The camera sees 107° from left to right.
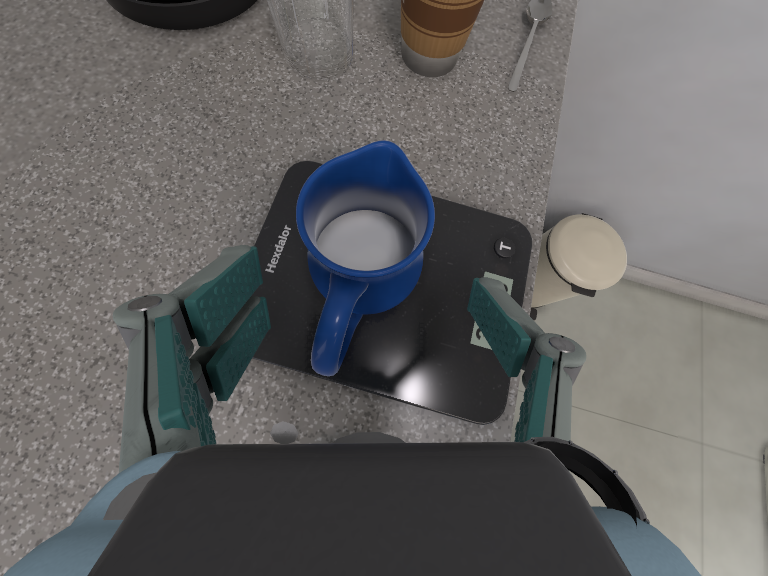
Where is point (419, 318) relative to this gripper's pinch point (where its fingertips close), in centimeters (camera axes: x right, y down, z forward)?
(3.4, 1.8, 8.6)

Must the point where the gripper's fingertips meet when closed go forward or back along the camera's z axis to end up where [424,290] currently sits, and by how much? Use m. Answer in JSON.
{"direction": "forward", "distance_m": 0.091}

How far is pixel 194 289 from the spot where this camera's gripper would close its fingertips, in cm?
6.8

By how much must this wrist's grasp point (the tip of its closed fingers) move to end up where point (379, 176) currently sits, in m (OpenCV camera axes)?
(0.005, -0.064, 0.016)

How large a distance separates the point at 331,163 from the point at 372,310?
0.084 meters

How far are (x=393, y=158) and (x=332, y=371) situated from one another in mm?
107

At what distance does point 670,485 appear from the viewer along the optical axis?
3.507 ft

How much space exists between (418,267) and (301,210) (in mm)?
72

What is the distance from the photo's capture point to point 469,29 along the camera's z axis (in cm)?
26.0

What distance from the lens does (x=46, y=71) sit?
270mm

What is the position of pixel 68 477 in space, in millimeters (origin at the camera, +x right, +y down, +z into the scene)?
(-217, 131, 195)

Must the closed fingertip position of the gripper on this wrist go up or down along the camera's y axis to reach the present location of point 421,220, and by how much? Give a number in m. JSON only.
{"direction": "up", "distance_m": 0.039}

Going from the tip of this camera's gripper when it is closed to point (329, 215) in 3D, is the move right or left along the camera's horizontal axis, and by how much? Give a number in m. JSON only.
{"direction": "left", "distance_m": 0.027}

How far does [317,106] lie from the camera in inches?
11.02

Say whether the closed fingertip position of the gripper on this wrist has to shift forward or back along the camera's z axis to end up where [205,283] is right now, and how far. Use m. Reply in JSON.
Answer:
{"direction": "back", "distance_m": 0.038}

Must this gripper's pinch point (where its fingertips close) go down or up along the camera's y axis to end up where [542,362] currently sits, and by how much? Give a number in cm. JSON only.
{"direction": "down", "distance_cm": 1.7}

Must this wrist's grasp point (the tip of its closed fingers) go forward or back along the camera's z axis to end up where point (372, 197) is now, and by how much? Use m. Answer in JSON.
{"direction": "forward", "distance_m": 0.037}

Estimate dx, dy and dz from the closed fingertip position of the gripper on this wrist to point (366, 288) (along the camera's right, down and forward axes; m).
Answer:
(-0.002, -0.005, 0.004)

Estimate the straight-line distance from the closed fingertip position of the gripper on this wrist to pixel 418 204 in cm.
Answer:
5.3

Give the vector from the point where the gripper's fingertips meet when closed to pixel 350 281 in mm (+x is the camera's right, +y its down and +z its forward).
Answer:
(-8, -8, -3)
